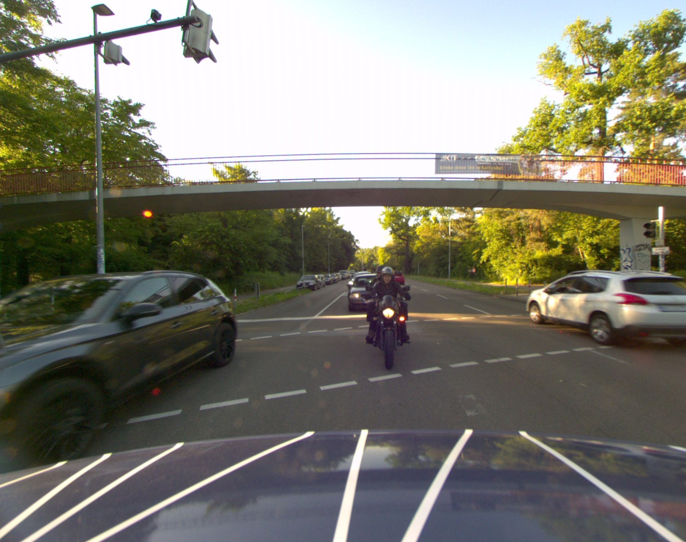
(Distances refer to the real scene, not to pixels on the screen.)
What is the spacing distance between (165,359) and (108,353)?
32.7 inches

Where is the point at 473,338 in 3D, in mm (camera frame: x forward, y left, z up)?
(7240, -3185, -1638)

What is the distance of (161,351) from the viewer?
393cm

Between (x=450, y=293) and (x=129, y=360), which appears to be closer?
(x=129, y=360)

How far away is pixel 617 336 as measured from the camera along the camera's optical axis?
215 inches

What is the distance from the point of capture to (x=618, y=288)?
18.7 ft

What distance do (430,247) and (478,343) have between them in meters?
53.0

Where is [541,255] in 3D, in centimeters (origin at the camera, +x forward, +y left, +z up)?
(2454, -1665, 132)

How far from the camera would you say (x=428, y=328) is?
8.48 metres

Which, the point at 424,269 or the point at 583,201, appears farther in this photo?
the point at 424,269

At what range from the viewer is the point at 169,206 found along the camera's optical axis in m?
16.4

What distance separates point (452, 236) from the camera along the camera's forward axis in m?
50.6

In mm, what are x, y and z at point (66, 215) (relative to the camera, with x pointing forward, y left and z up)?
(17124, 14200, 2866)

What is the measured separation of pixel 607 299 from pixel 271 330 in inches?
336

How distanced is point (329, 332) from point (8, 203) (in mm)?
17568

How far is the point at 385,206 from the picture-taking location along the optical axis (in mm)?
16502

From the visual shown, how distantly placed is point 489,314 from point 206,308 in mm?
9851

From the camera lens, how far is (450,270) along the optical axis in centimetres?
4461

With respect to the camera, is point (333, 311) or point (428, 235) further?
point (428, 235)

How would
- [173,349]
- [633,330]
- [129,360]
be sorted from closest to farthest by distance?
[129,360]
[173,349]
[633,330]

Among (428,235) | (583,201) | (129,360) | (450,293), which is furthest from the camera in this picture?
(428,235)

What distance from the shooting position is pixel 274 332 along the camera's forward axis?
361 inches

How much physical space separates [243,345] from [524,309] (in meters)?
11.4
